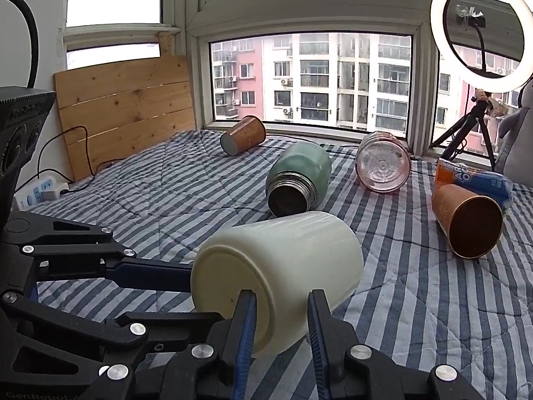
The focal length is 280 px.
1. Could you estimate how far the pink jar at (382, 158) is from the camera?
0.385 meters.
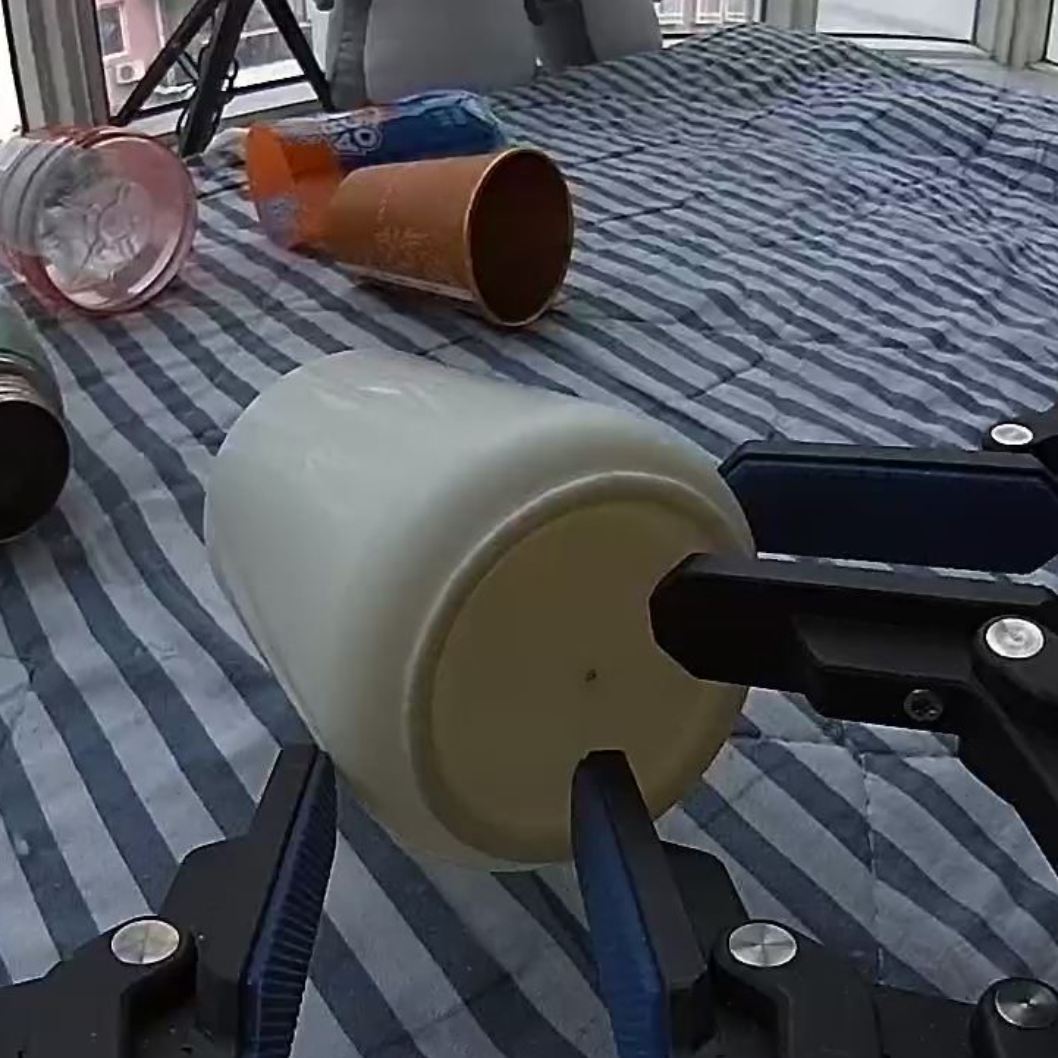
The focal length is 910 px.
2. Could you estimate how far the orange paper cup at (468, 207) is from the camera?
0.311 meters.
